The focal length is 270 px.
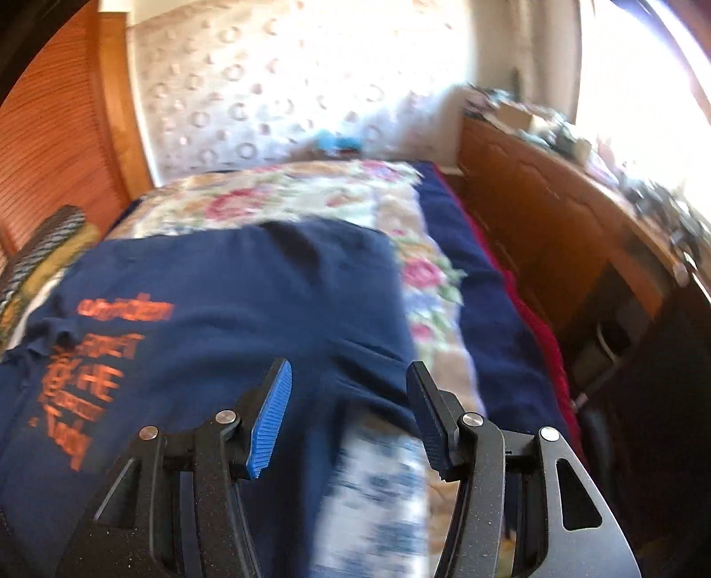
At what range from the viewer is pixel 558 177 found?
2.644 feet

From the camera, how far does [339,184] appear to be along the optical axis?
104.8 cm

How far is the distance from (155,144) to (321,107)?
54.10 inches

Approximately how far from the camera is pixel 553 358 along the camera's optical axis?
1.396 ft

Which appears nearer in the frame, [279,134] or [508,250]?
[508,250]

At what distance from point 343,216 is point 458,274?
0.42 meters

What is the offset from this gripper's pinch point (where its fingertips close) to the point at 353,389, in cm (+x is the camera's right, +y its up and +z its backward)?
(0.2, -2.0, -2.8)

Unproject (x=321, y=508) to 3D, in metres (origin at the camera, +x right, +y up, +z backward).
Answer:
(-0.014, -0.115, -0.114)

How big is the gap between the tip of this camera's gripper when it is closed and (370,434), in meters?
0.05

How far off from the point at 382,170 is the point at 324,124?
2.759 ft

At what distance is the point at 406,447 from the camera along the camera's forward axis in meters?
0.14

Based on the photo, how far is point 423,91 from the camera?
56.46 inches

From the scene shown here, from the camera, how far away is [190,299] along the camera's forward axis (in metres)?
0.22

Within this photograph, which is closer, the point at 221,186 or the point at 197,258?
the point at 197,258

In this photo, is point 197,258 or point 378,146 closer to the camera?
point 197,258

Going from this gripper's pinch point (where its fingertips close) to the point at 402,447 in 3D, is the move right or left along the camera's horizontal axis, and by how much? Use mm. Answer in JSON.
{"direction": "right", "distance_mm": 30}

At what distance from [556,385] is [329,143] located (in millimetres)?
1815

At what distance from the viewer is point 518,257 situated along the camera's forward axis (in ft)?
3.94

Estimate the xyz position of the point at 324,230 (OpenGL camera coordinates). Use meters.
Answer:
(-0.023, 0.063, -0.268)

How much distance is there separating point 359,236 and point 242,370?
0.539 ft

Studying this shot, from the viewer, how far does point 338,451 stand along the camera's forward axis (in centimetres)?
13.7

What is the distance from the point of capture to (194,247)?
0.28 metres

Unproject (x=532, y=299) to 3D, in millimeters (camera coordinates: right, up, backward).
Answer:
(889, -27, -1104)

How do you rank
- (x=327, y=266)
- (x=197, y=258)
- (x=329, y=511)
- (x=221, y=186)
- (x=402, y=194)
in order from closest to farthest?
1. (x=329, y=511)
2. (x=327, y=266)
3. (x=197, y=258)
4. (x=402, y=194)
5. (x=221, y=186)

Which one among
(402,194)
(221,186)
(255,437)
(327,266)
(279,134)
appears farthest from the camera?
(279,134)

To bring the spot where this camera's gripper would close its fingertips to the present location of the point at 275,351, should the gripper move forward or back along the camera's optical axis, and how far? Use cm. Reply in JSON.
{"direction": "forward", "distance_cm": 5.0}

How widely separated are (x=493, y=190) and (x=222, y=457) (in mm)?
1715
